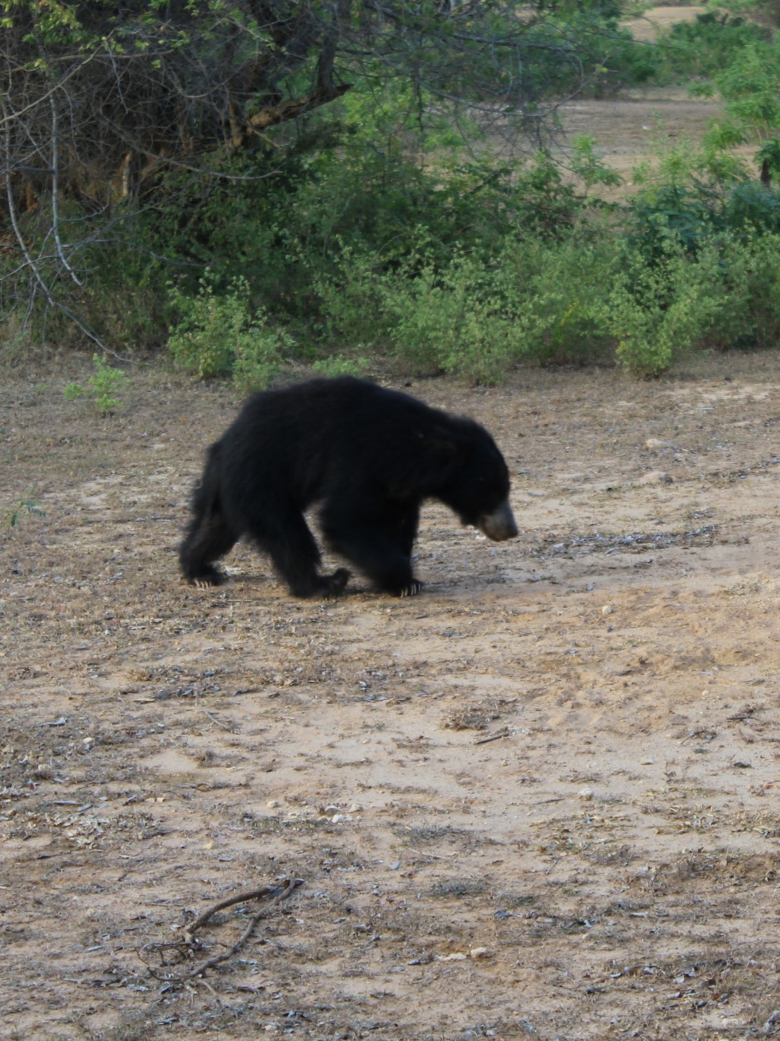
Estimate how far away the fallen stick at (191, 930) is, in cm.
682.4
